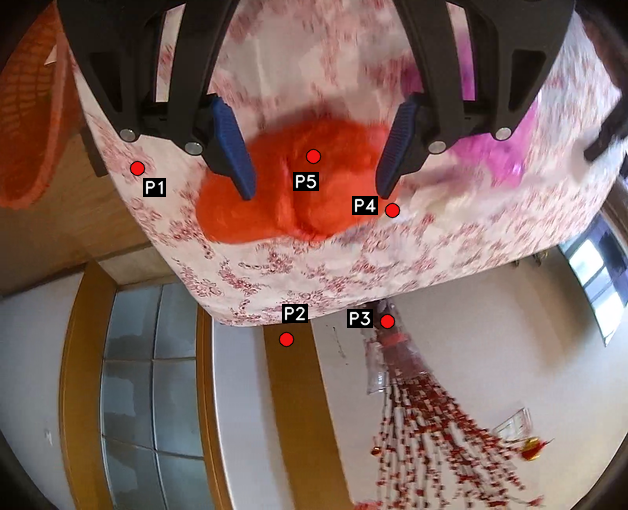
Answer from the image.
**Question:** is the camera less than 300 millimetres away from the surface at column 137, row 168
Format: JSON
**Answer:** {"value": true}

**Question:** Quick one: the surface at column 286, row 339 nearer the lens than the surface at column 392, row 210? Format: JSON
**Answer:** {"value": false}

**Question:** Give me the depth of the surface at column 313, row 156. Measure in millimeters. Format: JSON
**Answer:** {"value_mm": 129}

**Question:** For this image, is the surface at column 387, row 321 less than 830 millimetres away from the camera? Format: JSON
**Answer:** {"value": true}

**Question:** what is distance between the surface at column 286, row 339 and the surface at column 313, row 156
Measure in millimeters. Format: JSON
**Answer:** {"value_mm": 711}

